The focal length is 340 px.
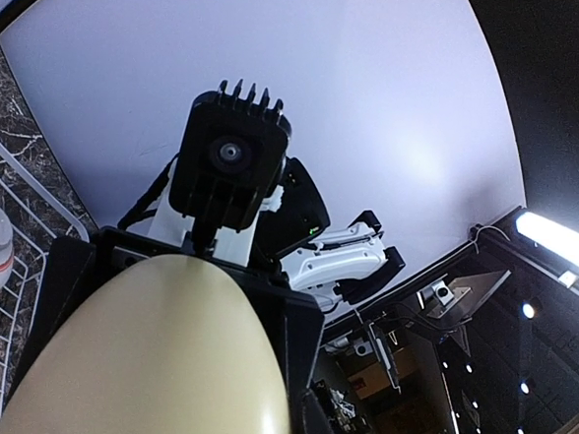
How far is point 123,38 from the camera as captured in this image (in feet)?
1.798

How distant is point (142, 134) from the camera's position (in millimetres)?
607

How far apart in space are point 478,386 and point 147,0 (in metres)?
5.115

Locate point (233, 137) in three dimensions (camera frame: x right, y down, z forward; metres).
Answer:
(-0.019, -0.028, 0.115)

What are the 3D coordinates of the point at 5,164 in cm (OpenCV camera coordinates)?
(-41.9, -8.1, 37.2)

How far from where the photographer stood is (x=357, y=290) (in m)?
0.465

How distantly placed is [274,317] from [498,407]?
510.3cm

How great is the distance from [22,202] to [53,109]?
28.0 centimetres

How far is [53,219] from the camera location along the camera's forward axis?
44.5 cm

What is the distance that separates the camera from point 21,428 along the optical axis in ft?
0.136

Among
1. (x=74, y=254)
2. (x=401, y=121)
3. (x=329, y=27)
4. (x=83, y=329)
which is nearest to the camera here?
(x=83, y=329)

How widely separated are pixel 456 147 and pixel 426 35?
0.845 ft

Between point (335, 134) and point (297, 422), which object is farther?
point (335, 134)

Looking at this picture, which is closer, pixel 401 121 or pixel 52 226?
pixel 52 226

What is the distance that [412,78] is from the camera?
25.41 inches

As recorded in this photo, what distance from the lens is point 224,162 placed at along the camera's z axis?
120 mm

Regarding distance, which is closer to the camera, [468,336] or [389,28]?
[389,28]

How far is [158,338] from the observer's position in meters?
0.071

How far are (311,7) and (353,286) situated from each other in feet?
1.731

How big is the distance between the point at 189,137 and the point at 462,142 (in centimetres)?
74.1

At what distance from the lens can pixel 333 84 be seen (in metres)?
0.632

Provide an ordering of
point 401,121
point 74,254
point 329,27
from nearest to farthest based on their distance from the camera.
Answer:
point 74,254 → point 329,27 → point 401,121

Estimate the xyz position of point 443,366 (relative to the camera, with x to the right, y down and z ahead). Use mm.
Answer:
(2000, 1899, 3750)
